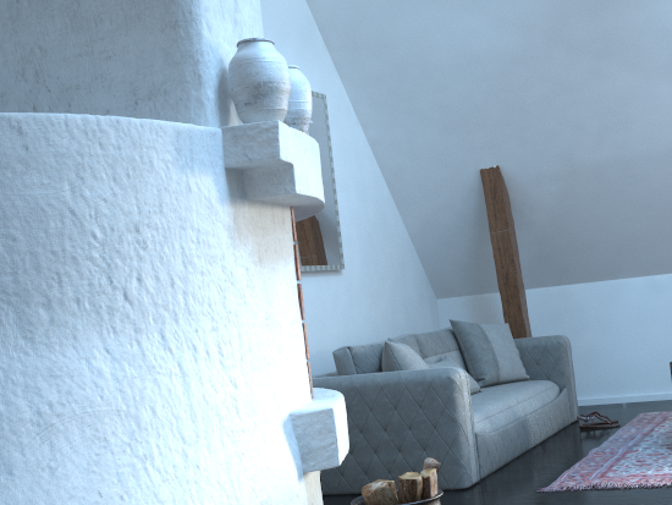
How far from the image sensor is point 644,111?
23.5 ft

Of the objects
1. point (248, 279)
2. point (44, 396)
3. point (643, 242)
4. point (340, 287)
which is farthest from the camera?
point (643, 242)

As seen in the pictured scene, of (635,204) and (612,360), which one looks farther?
(612,360)

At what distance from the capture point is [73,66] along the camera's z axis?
3690 millimetres

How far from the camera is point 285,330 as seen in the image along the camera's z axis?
377cm

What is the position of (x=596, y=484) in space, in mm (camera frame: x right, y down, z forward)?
(1228, 1096, 5014)

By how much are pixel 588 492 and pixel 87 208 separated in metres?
2.92

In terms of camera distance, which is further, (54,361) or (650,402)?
(650,402)

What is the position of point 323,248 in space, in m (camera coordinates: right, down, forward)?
(-0.08, -0.02, 7.07)

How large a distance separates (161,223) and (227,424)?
623 mm

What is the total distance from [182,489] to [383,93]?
5.08 meters

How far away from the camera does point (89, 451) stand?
9.24ft

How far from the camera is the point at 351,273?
7.47m

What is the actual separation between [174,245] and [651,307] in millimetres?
5644

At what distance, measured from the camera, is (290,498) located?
3.48 m

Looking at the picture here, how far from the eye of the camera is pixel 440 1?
707cm

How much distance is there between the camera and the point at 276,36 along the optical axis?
22.7ft

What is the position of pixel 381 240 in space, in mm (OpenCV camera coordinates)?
(341, -90, 8008)

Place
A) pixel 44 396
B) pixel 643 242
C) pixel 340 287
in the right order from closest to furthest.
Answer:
1. pixel 44 396
2. pixel 340 287
3. pixel 643 242

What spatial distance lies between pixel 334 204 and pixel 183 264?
4061 mm

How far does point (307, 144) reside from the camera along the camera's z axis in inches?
149

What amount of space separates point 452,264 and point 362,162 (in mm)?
1262
